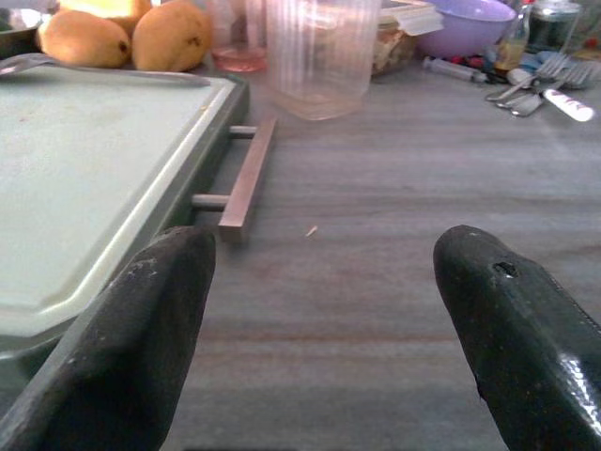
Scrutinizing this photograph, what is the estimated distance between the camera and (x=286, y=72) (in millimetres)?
311

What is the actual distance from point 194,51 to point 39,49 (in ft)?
0.570

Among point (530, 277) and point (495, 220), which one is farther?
point (495, 220)

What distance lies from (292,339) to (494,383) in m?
0.091

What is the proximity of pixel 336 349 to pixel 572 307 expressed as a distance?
0.320ft

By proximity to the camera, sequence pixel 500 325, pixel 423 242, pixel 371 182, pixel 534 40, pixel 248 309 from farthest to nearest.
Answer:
1. pixel 534 40
2. pixel 371 182
3. pixel 423 242
4. pixel 248 309
5. pixel 500 325

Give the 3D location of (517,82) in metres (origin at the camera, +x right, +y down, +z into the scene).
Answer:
(0.235, -0.156, 0.415)

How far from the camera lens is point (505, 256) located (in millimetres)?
78

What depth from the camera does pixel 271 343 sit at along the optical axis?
5.89 inches

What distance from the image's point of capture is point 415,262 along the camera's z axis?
18.9cm

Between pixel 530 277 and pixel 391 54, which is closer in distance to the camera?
pixel 530 277

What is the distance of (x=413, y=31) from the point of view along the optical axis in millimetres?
381

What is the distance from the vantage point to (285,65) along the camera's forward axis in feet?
1.010

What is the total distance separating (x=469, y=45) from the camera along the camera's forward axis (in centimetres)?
45.8

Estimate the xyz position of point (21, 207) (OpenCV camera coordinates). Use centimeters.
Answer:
(-13.3, -0.8, 17.9)

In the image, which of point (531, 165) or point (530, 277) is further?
point (531, 165)

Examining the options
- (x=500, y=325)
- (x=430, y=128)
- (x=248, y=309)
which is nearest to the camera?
(x=500, y=325)

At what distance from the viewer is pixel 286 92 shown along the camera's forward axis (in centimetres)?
32.1

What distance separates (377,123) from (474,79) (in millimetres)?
179

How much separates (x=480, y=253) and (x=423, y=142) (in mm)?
233

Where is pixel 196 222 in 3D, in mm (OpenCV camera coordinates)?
(-57, -1, 204)

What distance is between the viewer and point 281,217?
0.213 metres

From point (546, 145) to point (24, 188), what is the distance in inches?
13.95
